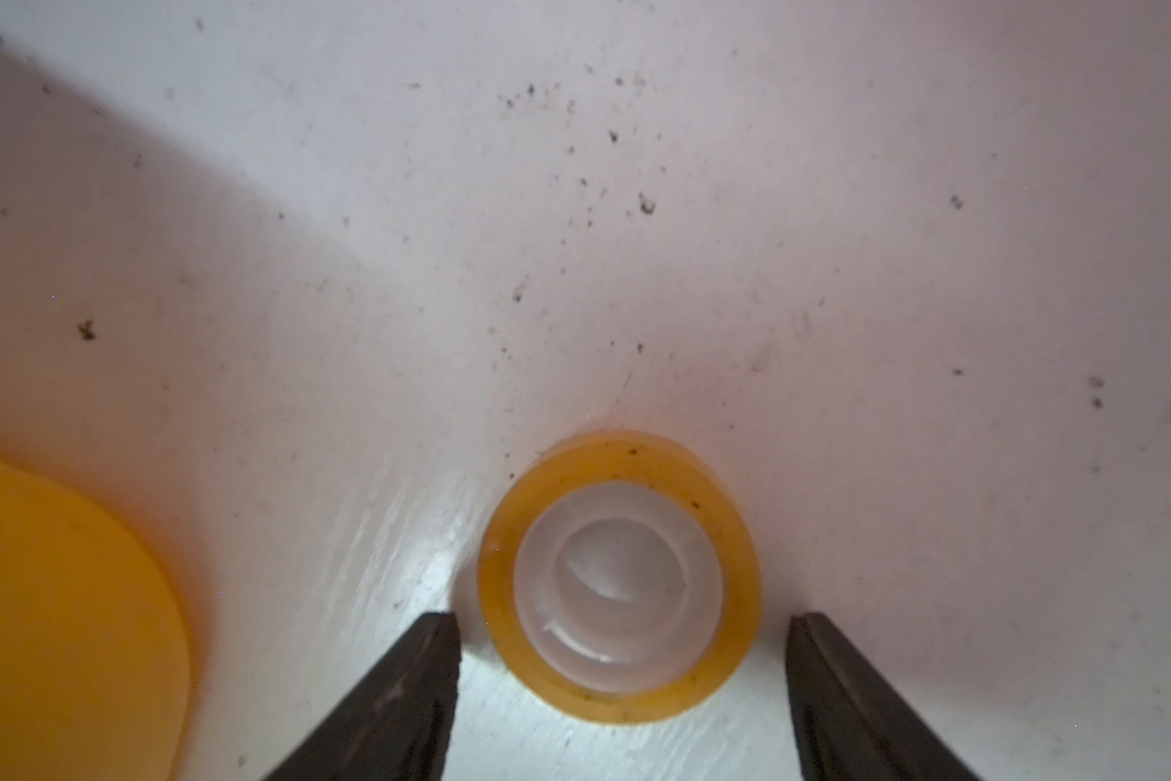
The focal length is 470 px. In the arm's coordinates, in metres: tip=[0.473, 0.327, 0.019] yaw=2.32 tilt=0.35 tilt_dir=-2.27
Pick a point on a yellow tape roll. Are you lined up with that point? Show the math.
Yellow tape roll: pixel (617, 574)
Where the gripper would land: (641, 633)
Error right in the image ≈ -0.004 m
Error up in the image ≈ 0.012 m
Image right, in the arm's axes = (cos(yaw), sin(yaw)) = (cos(2.32), sin(2.32)) = (-0.681, 0.732)
Image up, in the arm's axes = (-sin(yaw), cos(yaw)) = (-0.732, -0.681)
Move = error right × image right + error up × image up = -0.004 × (-0.681, 0.732) + 0.012 × (-0.732, -0.681) = (-0.006, -0.011) m
New position = tip + move = (0.473, 0.327) + (-0.006, -0.011) = (0.467, 0.316) m
Length of the move = √((-0.006)² + (-0.011)²) = 0.013 m
Lined up (within 0.02 m)? 0.013 < 0.02, so yes
